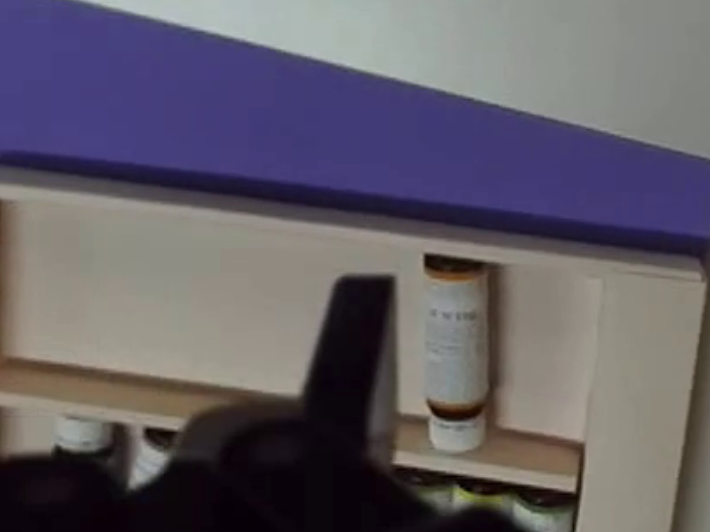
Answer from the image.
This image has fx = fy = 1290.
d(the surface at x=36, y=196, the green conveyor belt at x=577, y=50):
not in view
